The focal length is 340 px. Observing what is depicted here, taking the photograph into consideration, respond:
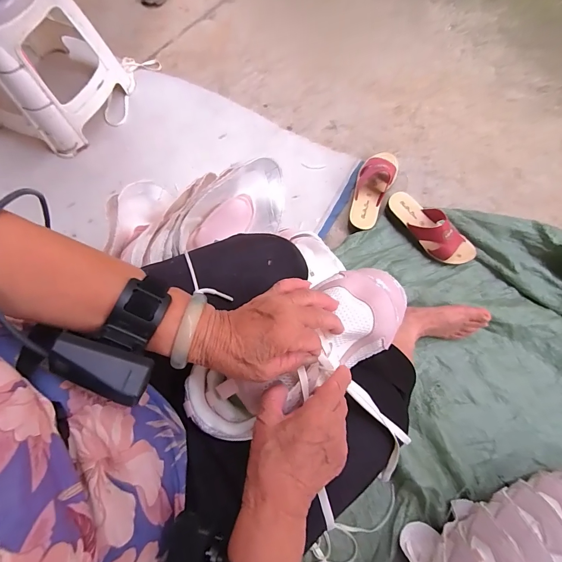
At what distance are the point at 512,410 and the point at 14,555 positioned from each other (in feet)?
2.670

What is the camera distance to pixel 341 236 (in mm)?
822

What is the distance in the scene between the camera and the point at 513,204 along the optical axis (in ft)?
2.752

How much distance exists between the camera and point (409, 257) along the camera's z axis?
0.790m

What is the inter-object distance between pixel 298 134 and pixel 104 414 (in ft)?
2.680

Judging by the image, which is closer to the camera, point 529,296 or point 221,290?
point 221,290

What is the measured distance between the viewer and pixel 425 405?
691mm

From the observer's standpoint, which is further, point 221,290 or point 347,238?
point 347,238

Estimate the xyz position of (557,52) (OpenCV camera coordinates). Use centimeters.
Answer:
(80.3, -66.2, 99.6)

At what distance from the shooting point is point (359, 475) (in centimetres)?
37.1

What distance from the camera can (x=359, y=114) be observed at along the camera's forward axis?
0.907 meters

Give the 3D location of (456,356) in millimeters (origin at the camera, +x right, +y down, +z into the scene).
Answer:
(375, 161, 734)

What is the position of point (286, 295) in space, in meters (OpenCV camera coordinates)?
(0.005, 0.014, 0.326)

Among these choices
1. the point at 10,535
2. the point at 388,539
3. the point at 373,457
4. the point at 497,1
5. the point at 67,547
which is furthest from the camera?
the point at 497,1

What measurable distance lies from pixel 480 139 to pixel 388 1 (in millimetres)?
534

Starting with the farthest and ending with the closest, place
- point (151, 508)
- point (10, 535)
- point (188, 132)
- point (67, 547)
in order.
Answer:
point (188, 132), point (151, 508), point (67, 547), point (10, 535)

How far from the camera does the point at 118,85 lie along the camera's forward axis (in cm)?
88.5

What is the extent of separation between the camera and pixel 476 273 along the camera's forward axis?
0.790 meters

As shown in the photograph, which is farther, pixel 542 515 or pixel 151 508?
pixel 542 515

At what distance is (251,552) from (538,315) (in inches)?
30.33

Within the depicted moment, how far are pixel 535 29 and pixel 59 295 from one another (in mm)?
1430

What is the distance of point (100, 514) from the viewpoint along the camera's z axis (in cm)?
24.1

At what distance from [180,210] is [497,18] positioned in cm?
118.5
